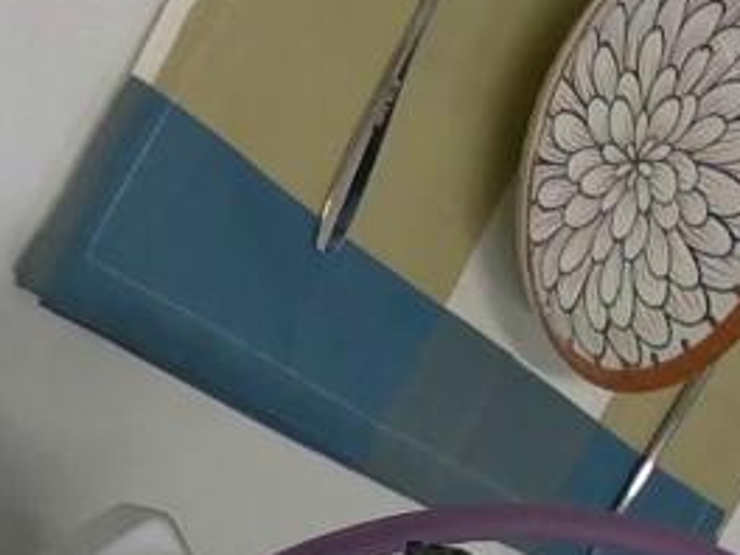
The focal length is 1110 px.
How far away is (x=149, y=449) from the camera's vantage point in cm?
42.0

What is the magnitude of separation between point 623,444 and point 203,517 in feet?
0.843

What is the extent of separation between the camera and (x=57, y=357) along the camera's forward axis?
38.6 centimetres

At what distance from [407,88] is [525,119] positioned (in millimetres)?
68

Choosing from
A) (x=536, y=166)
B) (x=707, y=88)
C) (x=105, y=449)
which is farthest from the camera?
(x=707, y=88)

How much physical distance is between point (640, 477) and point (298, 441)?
236 mm

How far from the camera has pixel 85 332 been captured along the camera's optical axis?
1.284ft

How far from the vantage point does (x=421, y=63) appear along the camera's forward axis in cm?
46.1

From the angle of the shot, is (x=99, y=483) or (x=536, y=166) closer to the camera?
(x=99, y=483)

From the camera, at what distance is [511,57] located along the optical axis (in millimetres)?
490

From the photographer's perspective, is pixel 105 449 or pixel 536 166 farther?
pixel 536 166

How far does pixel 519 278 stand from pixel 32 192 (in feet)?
0.793

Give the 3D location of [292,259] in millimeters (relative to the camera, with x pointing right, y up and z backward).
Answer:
(-31, 7, -440)

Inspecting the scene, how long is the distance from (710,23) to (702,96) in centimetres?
3.3

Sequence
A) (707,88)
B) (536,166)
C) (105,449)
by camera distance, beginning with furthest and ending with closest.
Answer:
(707,88)
(536,166)
(105,449)

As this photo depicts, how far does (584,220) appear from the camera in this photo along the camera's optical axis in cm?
53.5

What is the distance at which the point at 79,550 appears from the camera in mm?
245

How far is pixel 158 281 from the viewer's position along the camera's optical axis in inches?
15.81

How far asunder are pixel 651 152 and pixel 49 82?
0.981 ft

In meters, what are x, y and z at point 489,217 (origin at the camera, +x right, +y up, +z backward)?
(0.050, 0.025, -0.504)

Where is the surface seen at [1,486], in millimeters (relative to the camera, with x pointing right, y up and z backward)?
(-133, -75, -382)

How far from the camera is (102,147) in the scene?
0.379 metres
